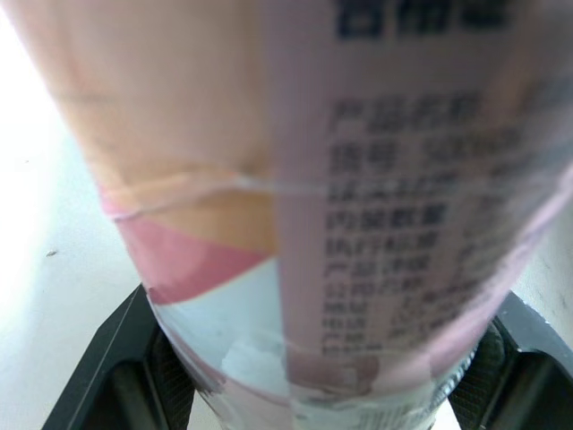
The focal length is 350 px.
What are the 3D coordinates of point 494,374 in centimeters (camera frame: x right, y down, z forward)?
(3.8, 2.9, 6.4)

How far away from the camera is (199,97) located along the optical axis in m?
0.041

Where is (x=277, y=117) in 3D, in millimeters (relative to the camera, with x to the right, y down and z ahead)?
(-1, -11, 40)

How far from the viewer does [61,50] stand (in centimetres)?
4.4

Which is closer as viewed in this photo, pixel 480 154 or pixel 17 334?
pixel 480 154

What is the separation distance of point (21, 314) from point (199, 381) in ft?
0.307

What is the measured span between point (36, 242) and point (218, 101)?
0.128m

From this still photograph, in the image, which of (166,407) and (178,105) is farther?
(166,407)

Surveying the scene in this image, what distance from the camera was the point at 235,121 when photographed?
0.134 feet

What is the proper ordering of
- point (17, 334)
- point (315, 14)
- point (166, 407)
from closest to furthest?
point (315, 14) < point (166, 407) < point (17, 334)

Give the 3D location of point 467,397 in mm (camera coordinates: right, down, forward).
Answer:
(36, 37, 70)

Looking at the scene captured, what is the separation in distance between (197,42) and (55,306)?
0.121 metres

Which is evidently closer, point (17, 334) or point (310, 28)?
point (310, 28)

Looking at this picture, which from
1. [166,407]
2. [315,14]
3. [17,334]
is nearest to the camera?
[315,14]

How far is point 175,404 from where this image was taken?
7.1cm

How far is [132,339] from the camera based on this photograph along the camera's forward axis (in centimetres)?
6.2

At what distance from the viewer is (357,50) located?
0.122 feet

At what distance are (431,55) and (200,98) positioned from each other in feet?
0.086

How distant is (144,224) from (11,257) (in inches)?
4.52

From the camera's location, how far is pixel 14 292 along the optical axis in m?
0.126

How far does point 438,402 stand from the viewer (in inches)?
2.69

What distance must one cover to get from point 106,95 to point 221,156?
0.058 feet

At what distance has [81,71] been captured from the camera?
45 mm
